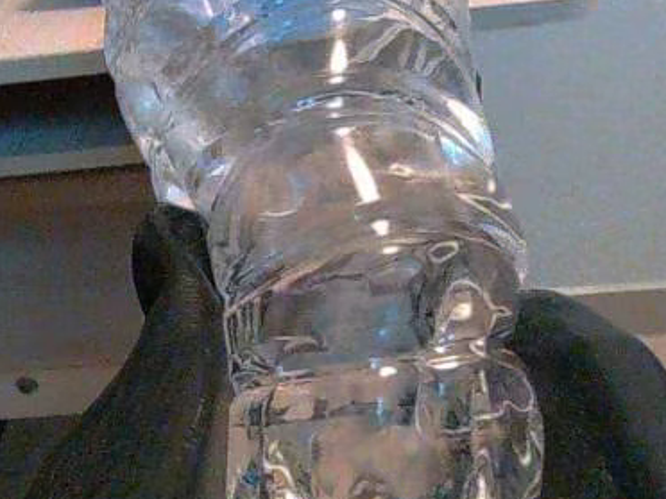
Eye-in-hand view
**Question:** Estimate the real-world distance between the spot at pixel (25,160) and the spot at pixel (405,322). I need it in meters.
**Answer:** 0.356 m

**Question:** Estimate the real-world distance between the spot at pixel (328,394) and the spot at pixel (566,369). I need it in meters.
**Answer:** 0.029 m

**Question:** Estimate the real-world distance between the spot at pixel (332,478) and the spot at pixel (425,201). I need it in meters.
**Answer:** 0.037 m

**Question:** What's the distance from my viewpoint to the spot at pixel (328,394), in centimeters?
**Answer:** 9.1 cm

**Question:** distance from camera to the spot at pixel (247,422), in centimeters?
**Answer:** 9.3 cm

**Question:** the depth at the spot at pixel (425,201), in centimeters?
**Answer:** 9.1 cm

